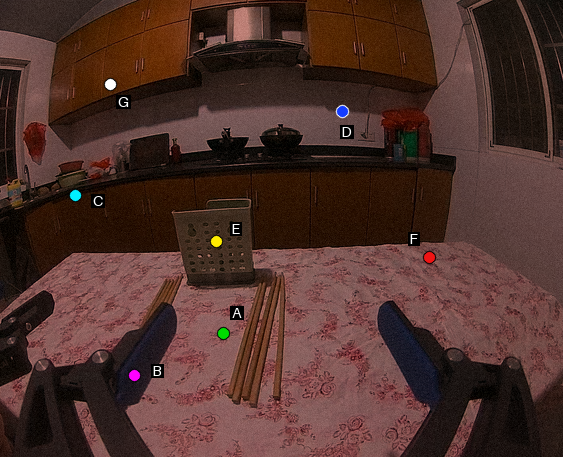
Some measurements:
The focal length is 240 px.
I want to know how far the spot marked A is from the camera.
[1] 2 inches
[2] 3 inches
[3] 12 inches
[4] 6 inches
3
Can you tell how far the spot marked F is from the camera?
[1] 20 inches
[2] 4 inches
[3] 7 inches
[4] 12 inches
1
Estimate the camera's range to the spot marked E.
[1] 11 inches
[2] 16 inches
2
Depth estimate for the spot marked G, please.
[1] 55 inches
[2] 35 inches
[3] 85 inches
1
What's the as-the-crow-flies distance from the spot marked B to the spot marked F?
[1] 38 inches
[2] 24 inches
2
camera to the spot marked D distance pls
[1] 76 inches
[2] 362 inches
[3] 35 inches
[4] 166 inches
1
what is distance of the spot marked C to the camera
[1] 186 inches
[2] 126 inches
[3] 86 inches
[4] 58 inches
4
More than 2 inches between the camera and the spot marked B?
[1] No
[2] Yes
2
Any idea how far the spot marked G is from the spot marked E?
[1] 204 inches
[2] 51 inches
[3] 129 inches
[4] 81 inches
4
